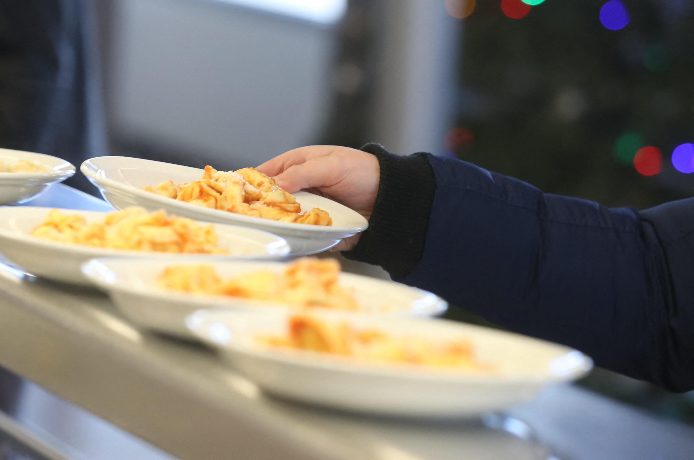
Measured from the camera, the white ceramic plate near <392, 380> is 58.5 centimeters away.
From the viewpoint of this photo, the spot at <250, 322> is 63.3 centimeters away.
From where the picture was taken, the spot at <113, 366> is about 66.7 centimeters away.
From where the picture was taken, the spot at <328, 292> is about 68.3 centimeters away.
From where the picture was taken, the spot at <395, 323> is about 64.6 centimeters away.
